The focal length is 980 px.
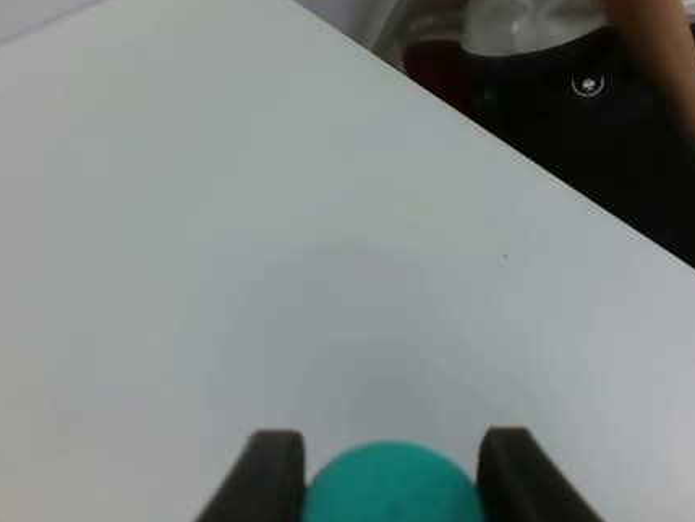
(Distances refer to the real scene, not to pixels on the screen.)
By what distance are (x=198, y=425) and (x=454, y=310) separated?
0.164m

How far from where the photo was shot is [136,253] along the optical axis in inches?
19.54

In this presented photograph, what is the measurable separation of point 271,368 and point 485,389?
114 millimetres

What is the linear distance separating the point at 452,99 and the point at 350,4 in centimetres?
16.8

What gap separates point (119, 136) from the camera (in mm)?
547

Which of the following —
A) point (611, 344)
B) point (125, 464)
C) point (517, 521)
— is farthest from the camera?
point (611, 344)

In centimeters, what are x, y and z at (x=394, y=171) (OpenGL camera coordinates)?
(2.9, 5.5, -60.0)

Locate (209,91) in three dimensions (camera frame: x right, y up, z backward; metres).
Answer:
(-0.083, 0.102, -0.597)

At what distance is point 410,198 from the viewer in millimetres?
589

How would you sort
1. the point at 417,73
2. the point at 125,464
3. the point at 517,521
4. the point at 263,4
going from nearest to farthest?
the point at 517,521, the point at 125,464, the point at 263,4, the point at 417,73

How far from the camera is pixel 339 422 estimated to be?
18.32 inches

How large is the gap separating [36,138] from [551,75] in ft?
1.877

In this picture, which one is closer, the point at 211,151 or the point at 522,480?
the point at 522,480

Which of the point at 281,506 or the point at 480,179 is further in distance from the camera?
the point at 480,179

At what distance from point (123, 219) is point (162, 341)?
7.8cm

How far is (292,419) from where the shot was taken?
1.506ft

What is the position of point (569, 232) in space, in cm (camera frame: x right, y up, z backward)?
(13.9, 1.8, -61.2)

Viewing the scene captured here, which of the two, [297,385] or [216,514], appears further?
[297,385]

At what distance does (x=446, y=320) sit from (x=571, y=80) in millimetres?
491

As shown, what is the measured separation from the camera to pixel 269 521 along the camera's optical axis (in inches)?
3.81

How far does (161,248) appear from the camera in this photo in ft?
1.649

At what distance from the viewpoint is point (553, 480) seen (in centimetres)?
10.5

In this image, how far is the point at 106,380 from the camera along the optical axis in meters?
0.443
